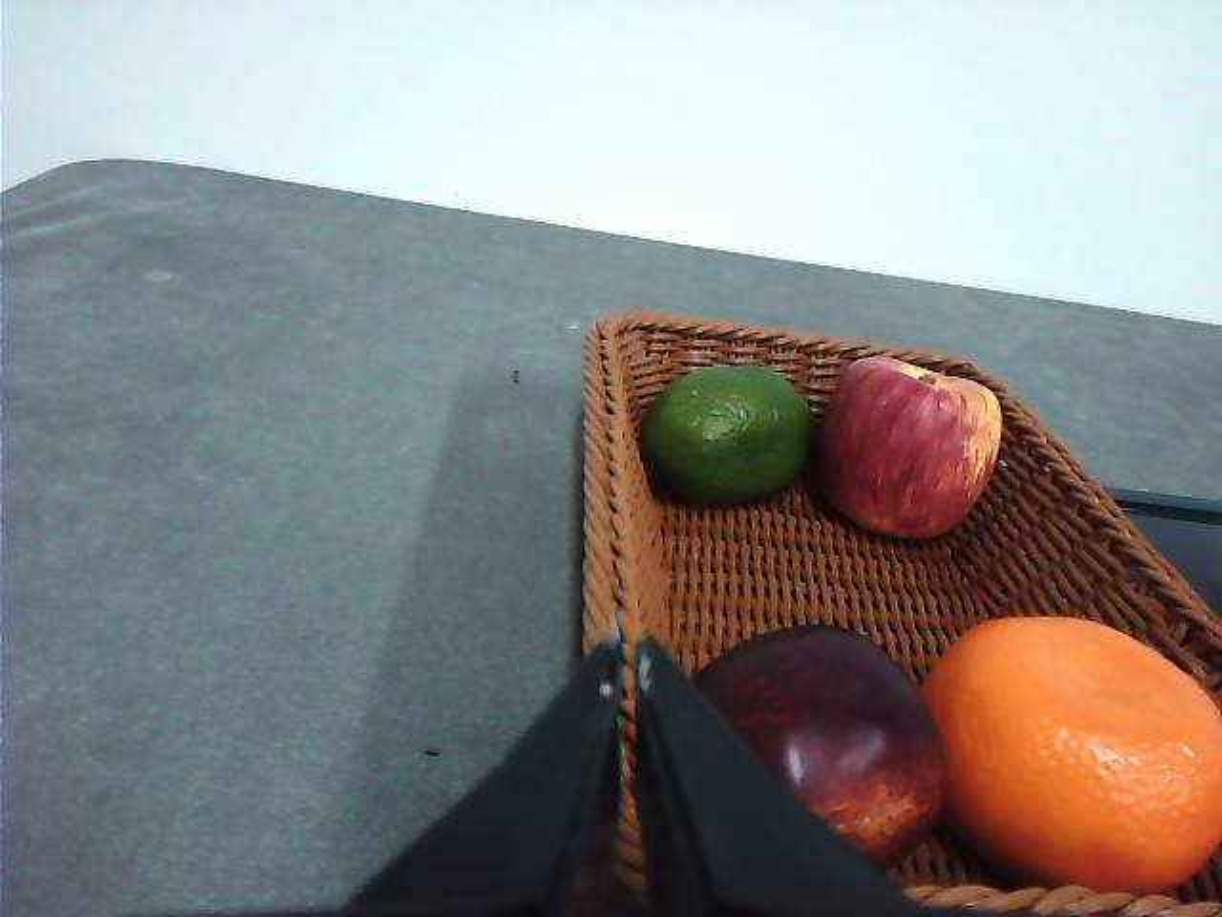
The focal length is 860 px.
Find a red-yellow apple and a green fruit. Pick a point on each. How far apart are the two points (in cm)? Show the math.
Red-yellow apple: pixel (909, 438), depth ~ 33.6 cm
Green fruit: pixel (728, 428), depth ~ 33.9 cm
Difference in the image plane ~ 7.0 cm
Depth difference = 33.9 - 33.6 = 0.3 cm
Total distance = sqrt(difference in the image plane**2 + depth difference**2) = sqrt(7.0**2 + 0.3**2) = 7.0 cm
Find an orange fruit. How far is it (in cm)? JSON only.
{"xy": [1083, 746], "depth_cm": 21.0}
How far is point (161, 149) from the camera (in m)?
0.68
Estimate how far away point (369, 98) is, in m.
0.66
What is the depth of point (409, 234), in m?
0.64
